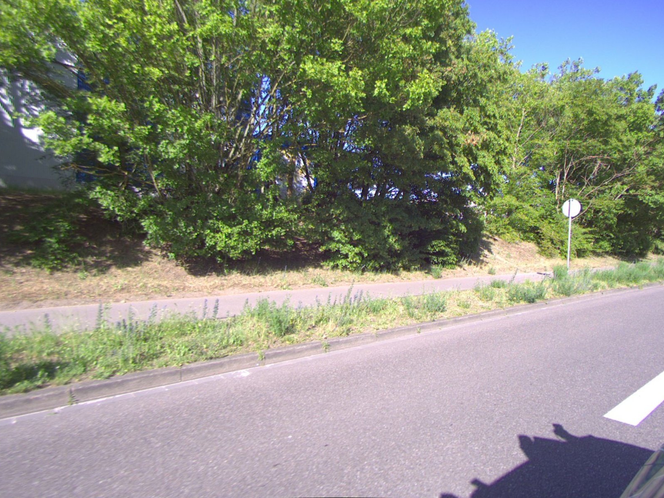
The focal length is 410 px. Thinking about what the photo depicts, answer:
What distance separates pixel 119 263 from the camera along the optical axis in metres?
9.86

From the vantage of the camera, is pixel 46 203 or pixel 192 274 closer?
pixel 192 274

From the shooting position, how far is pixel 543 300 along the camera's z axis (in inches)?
399

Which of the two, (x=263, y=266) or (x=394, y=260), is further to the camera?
(x=394, y=260)

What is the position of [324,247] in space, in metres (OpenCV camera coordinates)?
(-0.22, -0.03, 12.22)

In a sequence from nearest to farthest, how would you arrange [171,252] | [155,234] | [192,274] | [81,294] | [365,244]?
1. [81,294]
2. [155,234]
3. [192,274]
4. [171,252]
5. [365,244]

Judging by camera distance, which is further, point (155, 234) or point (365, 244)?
point (365, 244)

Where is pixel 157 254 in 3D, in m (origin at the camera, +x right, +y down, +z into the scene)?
(-4.48, 0.14, 10.68)

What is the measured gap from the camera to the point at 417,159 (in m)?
10.9

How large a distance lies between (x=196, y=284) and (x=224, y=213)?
5.72 feet

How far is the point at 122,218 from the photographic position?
37.1ft

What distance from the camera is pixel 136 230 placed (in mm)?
11092

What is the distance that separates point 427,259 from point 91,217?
11574 millimetres

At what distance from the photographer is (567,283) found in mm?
11465

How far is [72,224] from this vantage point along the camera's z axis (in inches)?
421

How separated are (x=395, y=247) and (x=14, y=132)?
24248 millimetres

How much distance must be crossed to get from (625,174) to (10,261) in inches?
1249

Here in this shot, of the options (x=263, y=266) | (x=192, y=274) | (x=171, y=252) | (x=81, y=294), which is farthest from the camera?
(x=263, y=266)

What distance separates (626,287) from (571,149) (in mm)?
13951

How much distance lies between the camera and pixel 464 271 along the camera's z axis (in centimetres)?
1569

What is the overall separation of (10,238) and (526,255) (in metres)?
21.8

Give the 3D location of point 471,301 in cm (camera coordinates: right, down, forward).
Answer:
(316, 115, 925)

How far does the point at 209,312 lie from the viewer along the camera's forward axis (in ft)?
23.3
